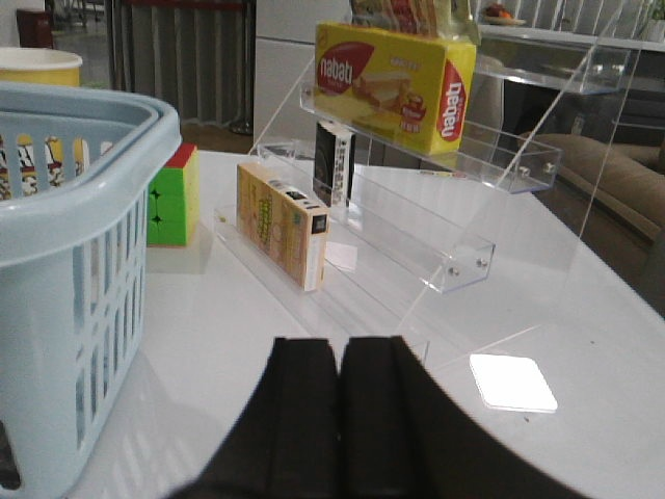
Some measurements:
Point to a small carton. (Use absent if it's out of view.)
(281, 224)

Point to the yellow wafer box. (Use absent if it's out of view.)
(396, 83)

Need the closer of pixel (258, 418) and pixel (631, 406) to the camera.
Pixel (258, 418).

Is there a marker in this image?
No.

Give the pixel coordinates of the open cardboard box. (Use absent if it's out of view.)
absent

